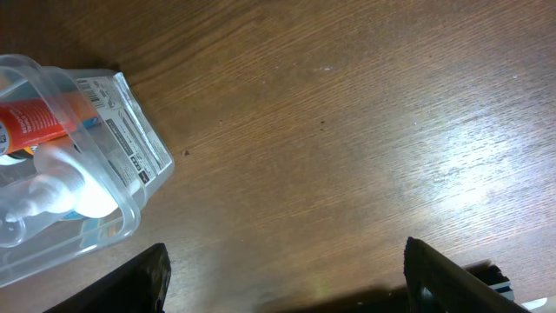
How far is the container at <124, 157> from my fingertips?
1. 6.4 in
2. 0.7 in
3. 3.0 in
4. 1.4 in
1. 6.4 in
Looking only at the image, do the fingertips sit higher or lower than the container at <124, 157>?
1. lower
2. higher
1. lower
